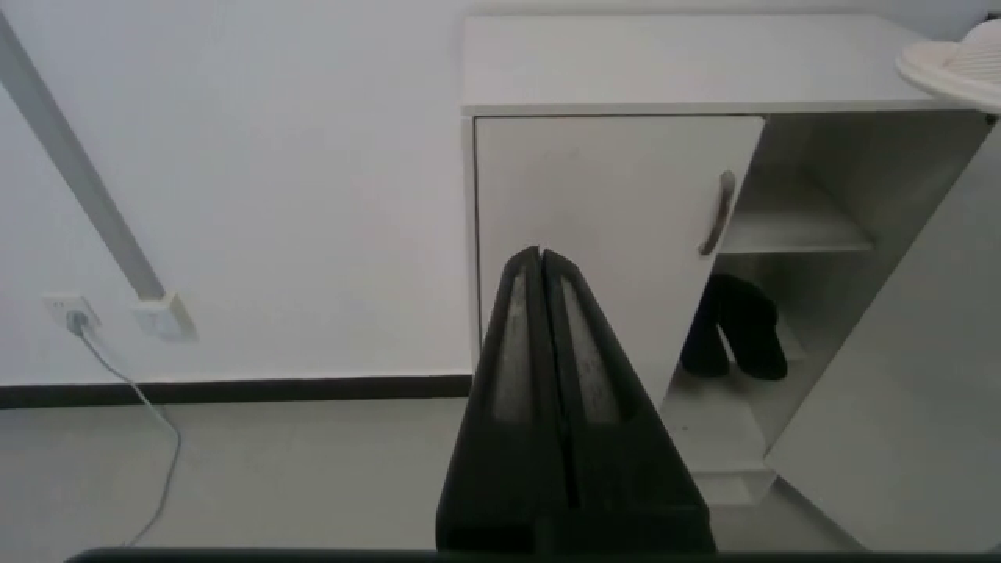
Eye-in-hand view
- If the right half of the photo were blacked out, could you still see the black slipper @ (748, 313)?
- No
- Which side should I shove the small metal handle @ (728, 180) from, right or left, so it slides out of the frame across the more distant side edge?
- Right
- Plotting raw top-origin pixel (x, y) centers on a standard y-up chart, which point sits nearer the chart's bottom, the small metal handle @ (728, 180) or the black slipper @ (748, 313)?
- The small metal handle
